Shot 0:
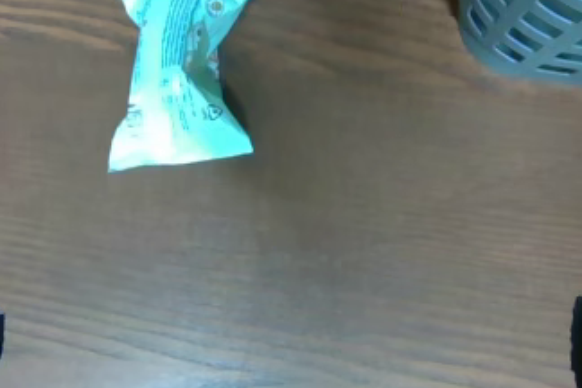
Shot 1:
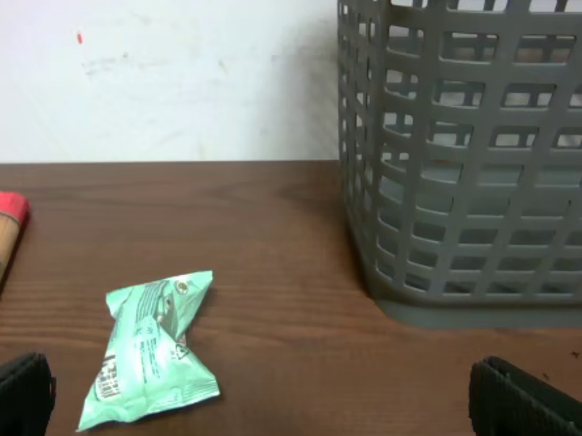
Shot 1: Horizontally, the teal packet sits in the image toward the left.
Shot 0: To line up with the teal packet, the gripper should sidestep left.
